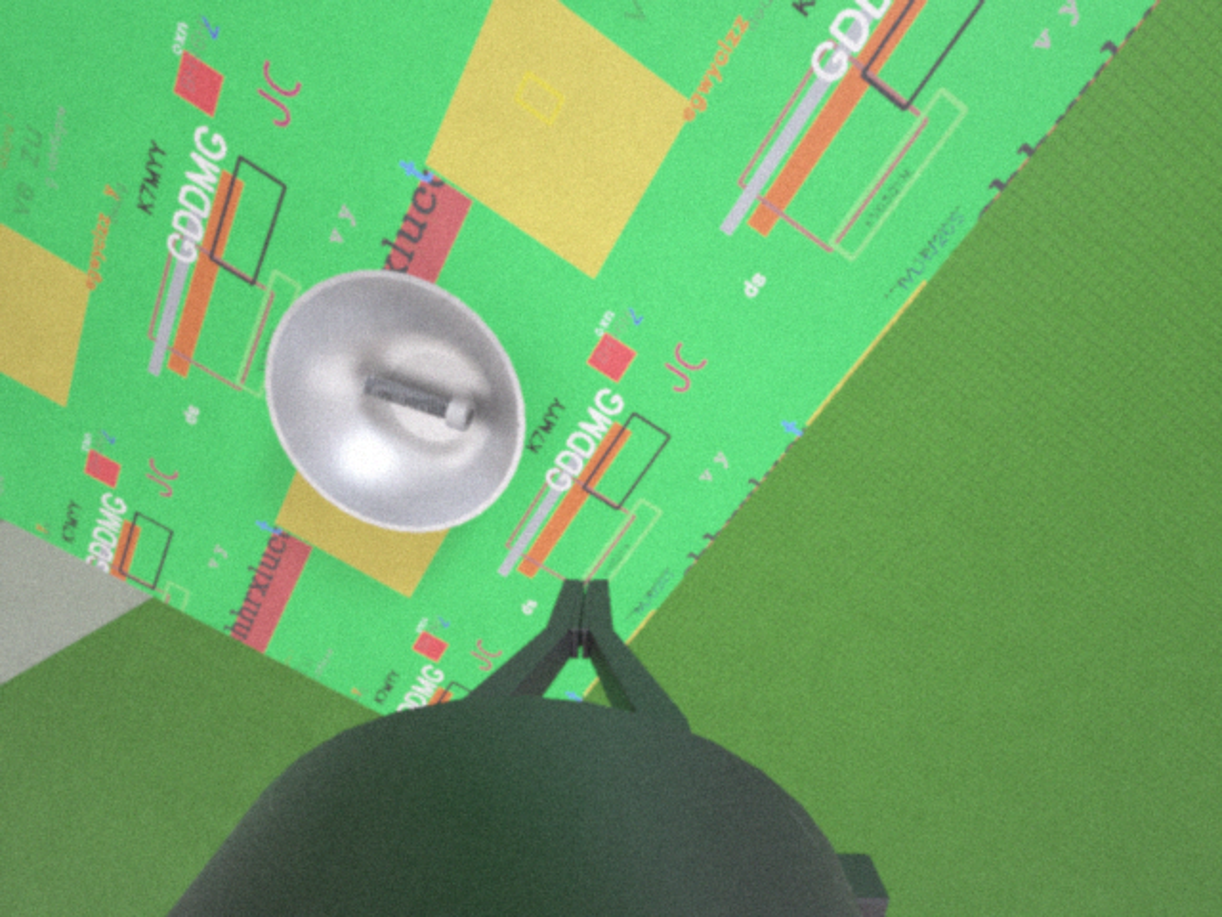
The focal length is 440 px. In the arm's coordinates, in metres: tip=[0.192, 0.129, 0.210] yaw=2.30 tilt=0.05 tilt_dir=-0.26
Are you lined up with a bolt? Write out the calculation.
Bolt: pixel (422, 402)
Spot straight below the gripper: (613, 454)
Offset right in the image ≈ -0.106 m
Offset up in the image ≈ 0.034 m
Image right, in the arm's axes = (cos(yaw), sin(yaw)) = (cos(2.30), sin(2.30)) = (-0.666, 0.746)
Image up, in the arm's axes = (-sin(yaw), cos(yaw)) = (-0.746, -0.666)
Move = offset right * image right + offset up * image up = -0.106 * (-0.666, 0.746) + 0.034 * (-0.746, -0.666) = (0.045, -0.102) m
Target = tip + move = (0.192, 0.129) + (0.045, -0.102) = (0.237, 0.027) m
Length of the move = sqrt(0.045^2 + (-0.102)^2) = 0.111 m
Lined up (within 0.02 m)? 0.111 >= 0.02, so no
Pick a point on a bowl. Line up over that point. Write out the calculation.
Bowl: pixel (382, 438)
Spot straight below the gripper: (613, 454)
Offset right in the image ≈ -0.139 m
Offset up in the image ≈ 0.009 m
Image right, in the arm's axes = (cos(yaw), sin(yaw)) = (cos(2.30), sin(2.30)) = (-0.666, 0.746)
Image up, in the arm's axes = (-sin(yaw), cos(yaw)) = (-0.746, -0.666)
Move = offset right * image right + offset up * image up = -0.139 * (-0.666, 0.746) + 0.009 * (-0.746, -0.666) = (0.086, -0.110) m
Target = tip + move = (0.192, 0.129) + (0.086, -0.110) = (0.278, 0.019) m
Length of the move = sqrt(0.086^2 + (-0.110)^2) = 0.140 m
Already lined up (within 0.02 m)? 0.140 >= 0.02, so no
